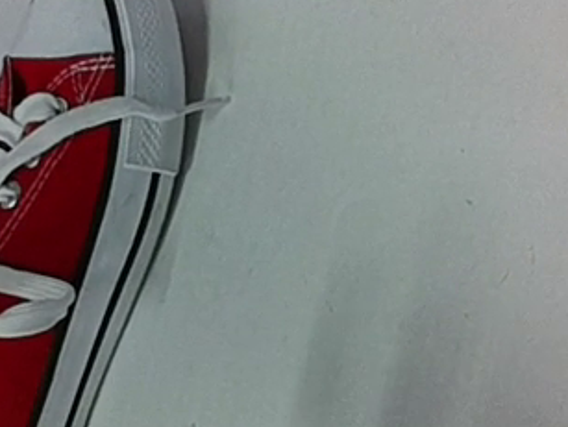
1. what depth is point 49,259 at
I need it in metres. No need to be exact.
0.19 metres.
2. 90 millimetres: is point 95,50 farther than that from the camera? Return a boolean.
True
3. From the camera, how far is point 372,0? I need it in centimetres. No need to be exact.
19 centimetres.
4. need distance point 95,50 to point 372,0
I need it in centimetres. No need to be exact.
9 centimetres.
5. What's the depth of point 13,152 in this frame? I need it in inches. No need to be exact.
8 inches.
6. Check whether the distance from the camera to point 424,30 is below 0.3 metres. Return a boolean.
True
